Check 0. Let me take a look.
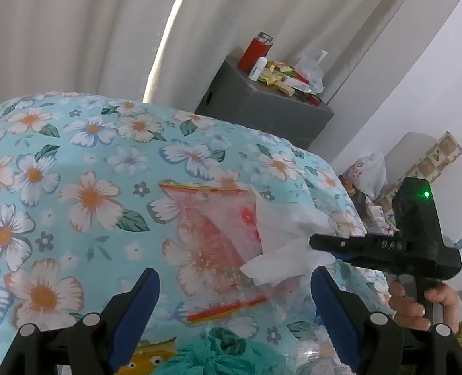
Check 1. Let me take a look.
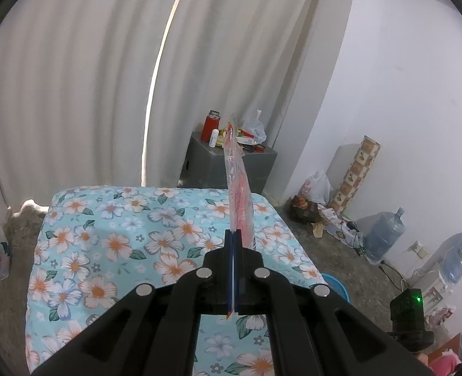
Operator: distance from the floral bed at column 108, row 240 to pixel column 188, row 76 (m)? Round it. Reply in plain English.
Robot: Measured point to point, the floral bed at column 108, row 240 and pixel column 188, row 76 are 0.90 m apart.
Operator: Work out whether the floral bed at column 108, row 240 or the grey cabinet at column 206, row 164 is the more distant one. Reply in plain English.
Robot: Looking at the floral bed at column 108, row 240 and the grey cabinet at column 206, row 164, the one further back is the grey cabinet.
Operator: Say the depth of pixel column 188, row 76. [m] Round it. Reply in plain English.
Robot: Judging by eye, pixel column 188, row 76 is 0.88 m from the camera.
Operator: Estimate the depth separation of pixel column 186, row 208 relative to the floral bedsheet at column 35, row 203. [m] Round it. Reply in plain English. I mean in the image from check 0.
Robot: Along the optical axis, pixel column 186, row 208 lies beyond the floral bedsheet at column 35, row 203 by 0.08 m.
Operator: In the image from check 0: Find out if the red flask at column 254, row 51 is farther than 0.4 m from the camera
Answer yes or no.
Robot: yes
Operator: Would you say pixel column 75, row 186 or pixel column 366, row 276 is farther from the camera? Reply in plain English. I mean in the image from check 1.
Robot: Between pixel column 75, row 186 and pixel column 366, row 276, the greater distance from the camera belongs to pixel column 366, row 276.
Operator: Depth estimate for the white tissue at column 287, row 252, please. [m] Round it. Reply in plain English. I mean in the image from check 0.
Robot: Relative to the camera, the white tissue at column 287, row 252 sits at a depth of 0.23 m.
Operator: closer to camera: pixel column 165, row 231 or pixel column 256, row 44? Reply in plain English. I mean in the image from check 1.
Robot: Of pixel column 165, row 231 and pixel column 256, row 44, the shallower in depth is pixel column 165, row 231.
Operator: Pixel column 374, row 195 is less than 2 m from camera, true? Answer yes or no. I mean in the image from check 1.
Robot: yes
